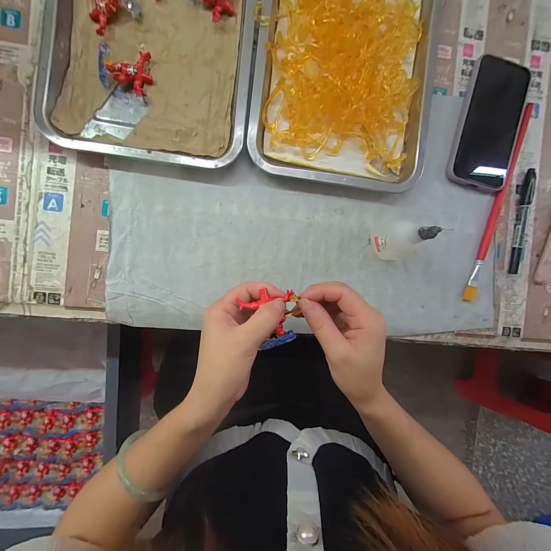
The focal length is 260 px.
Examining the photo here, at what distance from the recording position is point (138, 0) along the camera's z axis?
0.298 metres

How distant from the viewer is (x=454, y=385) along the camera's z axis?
1204 mm

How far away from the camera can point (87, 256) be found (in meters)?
0.295

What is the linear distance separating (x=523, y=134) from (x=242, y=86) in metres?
0.367

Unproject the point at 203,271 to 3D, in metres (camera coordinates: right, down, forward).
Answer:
(-0.085, -0.004, 0.311)

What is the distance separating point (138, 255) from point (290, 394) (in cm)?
25.5

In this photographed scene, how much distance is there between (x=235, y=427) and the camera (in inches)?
11.73

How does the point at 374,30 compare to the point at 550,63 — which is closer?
the point at 374,30

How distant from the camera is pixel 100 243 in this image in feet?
0.972

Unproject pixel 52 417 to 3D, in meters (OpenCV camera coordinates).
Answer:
(-0.452, 0.288, 0.535)

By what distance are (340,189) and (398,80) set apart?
13.5 cm

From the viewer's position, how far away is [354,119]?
32.0cm

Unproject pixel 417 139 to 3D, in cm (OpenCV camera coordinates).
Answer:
(17.3, -16.5, 32.0)

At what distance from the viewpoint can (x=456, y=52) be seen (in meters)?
0.346

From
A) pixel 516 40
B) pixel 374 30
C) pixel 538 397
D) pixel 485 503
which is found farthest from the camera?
pixel 538 397

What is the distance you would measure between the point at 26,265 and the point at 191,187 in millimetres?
197

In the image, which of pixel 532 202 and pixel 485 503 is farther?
pixel 532 202

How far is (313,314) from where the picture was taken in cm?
22.2

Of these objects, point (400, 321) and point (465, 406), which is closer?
point (400, 321)

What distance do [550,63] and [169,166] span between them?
525 millimetres

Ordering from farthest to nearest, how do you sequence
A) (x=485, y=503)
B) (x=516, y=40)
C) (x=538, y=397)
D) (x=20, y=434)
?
(x=538, y=397), (x=20, y=434), (x=516, y=40), (x=485, y=503)

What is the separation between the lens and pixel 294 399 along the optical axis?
1.134 ft

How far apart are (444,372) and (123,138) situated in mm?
1424
